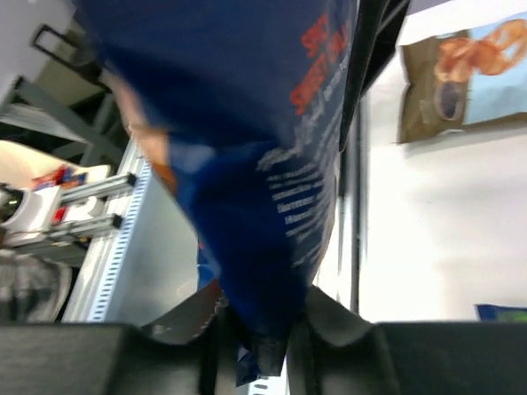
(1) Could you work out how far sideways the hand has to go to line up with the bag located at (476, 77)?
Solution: 25.8 centimetres right.
